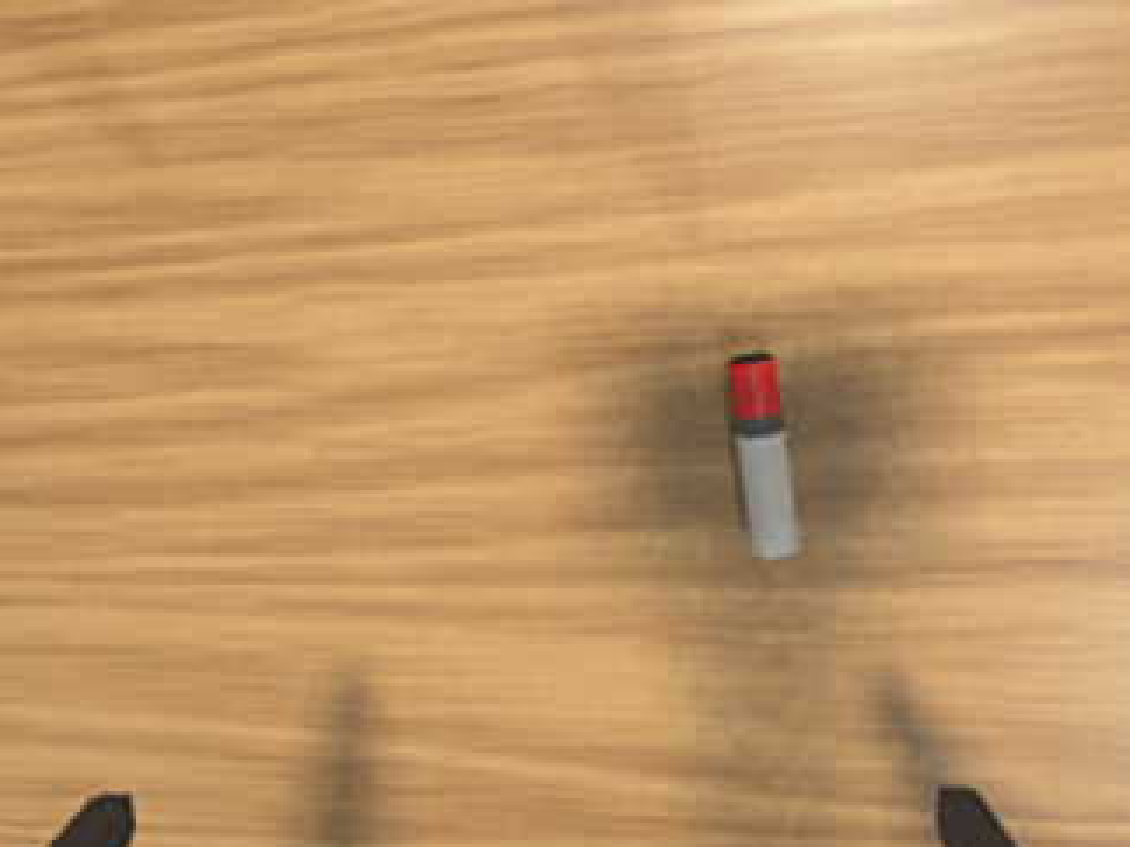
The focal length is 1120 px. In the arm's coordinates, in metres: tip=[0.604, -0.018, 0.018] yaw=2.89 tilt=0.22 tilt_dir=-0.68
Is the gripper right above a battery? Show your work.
Battery: pixel (764, 453)
Where the gripper would land: (666, 497)
Error right in the image ≈ 0.022 m
Error up in the image ≈ 0.016 m
Image right, in the arm's axes = (cos(yaw), sin(yaw)) = (cos(2.89), sin(2.89)) = (-0.969, 0.249)
Image up, in the arm's axes = (-sin(yaw), cos(yaw)) = (-0.249, -0.969)
Move = error right · image right + error up · image up = 0.022 · (-0.969, 0.249) + 0.016 · (-0.249, -0.969) = (-0.025, -0.010) m
Goal = tip + move = (0.604, -0.018) + (-0.025, -0.010) = (0.579, -0.028) m
Length of the move = √((-0.025)² + (-0.010)²) = 0.027 m
Lined up (within 0.02 m)? 0.027 ≥ 0.02, so no
